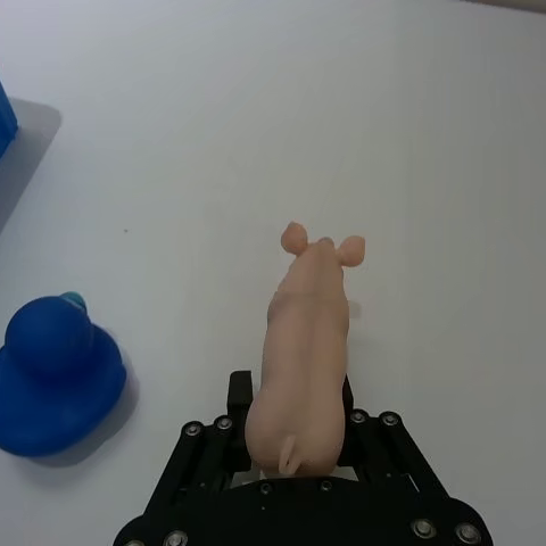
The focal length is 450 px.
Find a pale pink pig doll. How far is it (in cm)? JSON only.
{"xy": [294, 435], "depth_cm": 13.2}
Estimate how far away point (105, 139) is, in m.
0.250
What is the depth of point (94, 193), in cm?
22.9
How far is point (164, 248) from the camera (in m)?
0.216
